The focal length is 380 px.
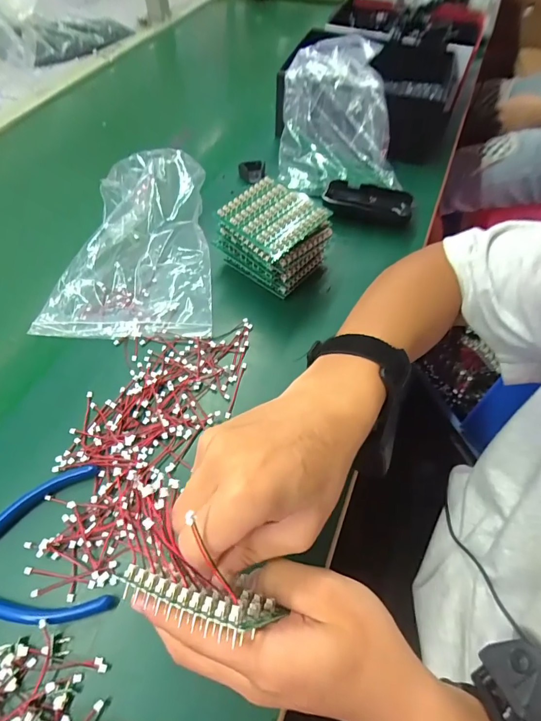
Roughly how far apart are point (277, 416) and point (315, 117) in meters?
0.487

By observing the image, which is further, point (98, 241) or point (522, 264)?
point (98, 241)

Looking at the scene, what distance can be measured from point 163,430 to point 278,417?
0.154m

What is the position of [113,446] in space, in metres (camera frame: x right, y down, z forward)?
(-0.130, 0.071, 0.318)

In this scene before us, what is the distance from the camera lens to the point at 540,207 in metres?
0.979

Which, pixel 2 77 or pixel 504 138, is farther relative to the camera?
pixel 504 138

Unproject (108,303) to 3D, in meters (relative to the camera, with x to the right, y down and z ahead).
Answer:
(-0.171, -0.060, 0.404)

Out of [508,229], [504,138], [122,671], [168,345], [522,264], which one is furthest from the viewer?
[504,138]

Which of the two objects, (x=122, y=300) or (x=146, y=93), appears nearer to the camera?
(x=122, y=300)

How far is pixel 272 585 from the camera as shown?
207 millimetres

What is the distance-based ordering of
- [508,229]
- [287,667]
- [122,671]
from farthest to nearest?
[508,229] → [122,671] → [287,667]

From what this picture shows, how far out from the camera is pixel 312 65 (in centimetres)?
52.7

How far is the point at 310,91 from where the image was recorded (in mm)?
528

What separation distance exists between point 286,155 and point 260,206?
213 millimetres

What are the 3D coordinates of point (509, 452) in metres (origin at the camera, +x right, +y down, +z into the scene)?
(0.210, 0.081, 0.338)

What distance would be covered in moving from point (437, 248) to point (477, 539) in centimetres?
28.2

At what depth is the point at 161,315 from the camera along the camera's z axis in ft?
1.321

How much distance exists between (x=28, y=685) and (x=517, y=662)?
0.954 ft

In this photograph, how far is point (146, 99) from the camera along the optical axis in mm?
984

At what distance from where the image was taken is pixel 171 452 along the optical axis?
0.321 m

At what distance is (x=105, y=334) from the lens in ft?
1.260

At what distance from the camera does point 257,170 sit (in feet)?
1.776

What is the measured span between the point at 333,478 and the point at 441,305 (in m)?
0.186
